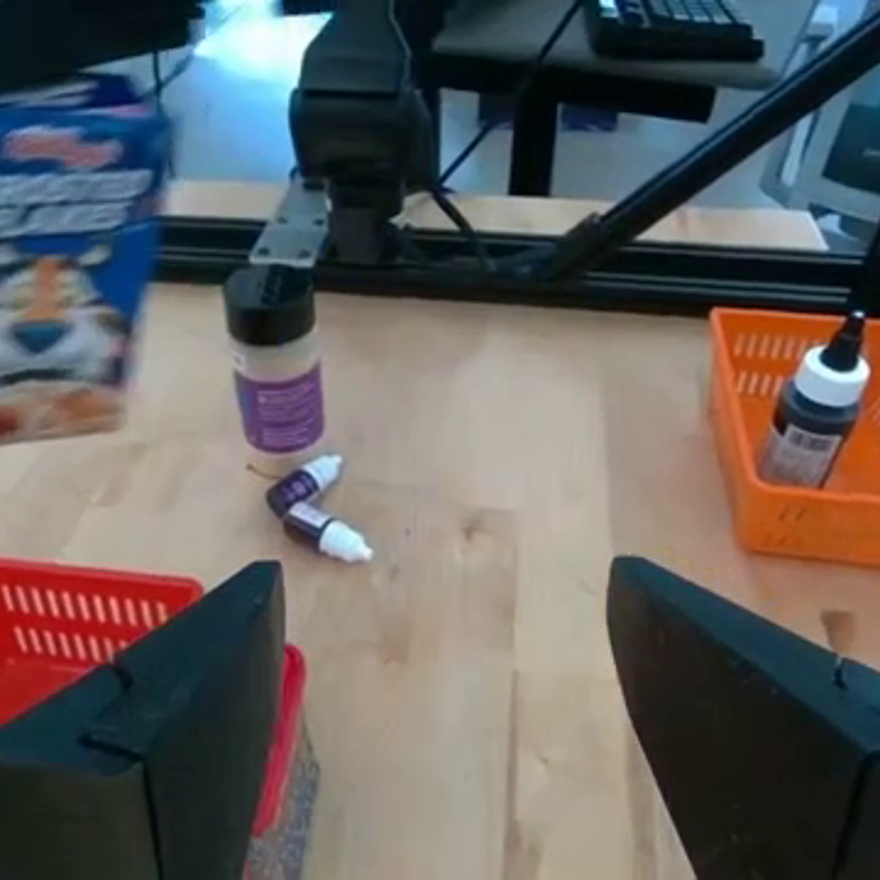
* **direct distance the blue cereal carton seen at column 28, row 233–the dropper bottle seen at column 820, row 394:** 331 mm
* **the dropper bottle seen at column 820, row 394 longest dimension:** 84 mm
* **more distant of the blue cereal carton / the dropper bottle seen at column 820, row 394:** the dropper bottle
